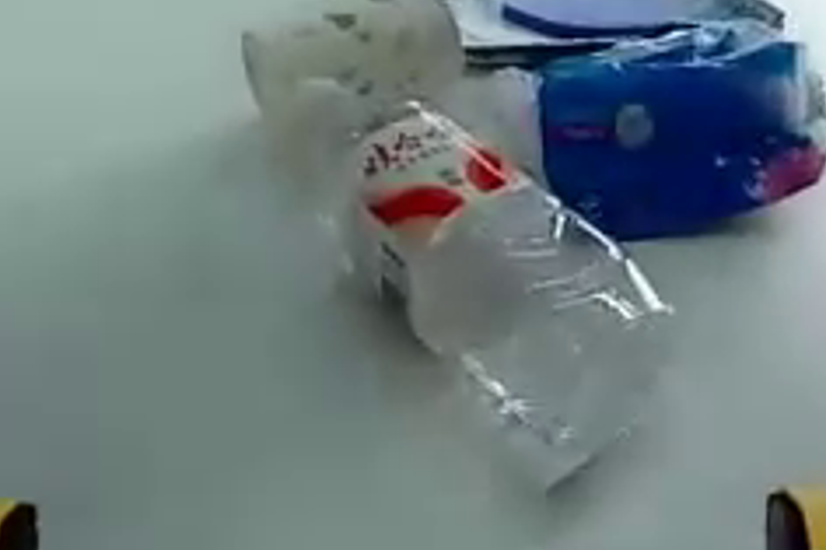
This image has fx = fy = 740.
[request] I'm about to grab the bottle. How wide is it (centimeters)? Roughly is fine. Spell it out.
[reply] six centimetres
[request] Tell me how far into the scene the bottle sits, measured from the camera. In centimeters, please. Roughly is fine. Spell it out.
[reply] twenty centimetres
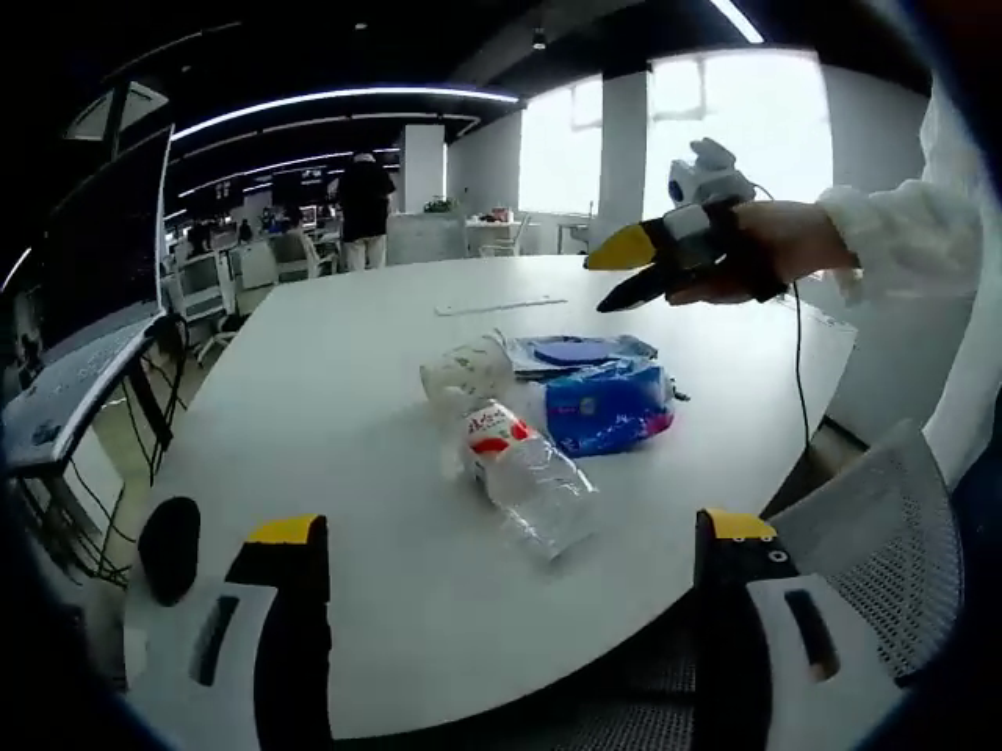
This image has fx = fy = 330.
[request] Tell me how far into the scene the blue packet seen at (x=611, y=406) sits, measured from the camera. In centimeters, please. Roughly is fine. Spell it out.
[reply] thirty-two centimetres
